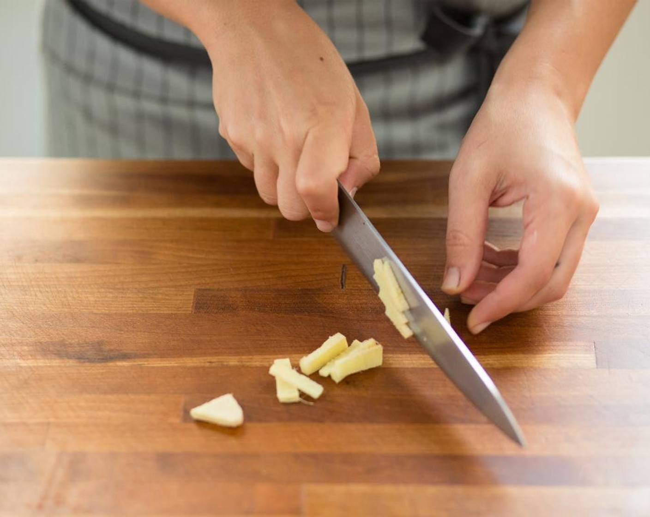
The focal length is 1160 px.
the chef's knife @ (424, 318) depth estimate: 26 inches.
